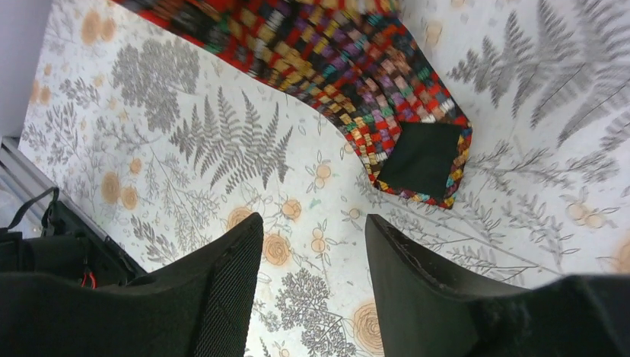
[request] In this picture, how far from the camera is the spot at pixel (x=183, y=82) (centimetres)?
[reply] It's 35.1 centimetres away.
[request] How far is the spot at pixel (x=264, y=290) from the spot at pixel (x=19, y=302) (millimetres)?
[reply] About 277 millimetres, straight-line.
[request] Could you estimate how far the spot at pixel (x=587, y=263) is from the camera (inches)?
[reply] It's 7.4 inches away.
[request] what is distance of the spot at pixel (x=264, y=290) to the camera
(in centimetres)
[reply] Maybe 29.5 centimetres.
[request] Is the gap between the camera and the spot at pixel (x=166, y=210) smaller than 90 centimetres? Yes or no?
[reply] Yes
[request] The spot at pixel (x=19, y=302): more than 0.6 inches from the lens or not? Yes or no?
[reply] Yes
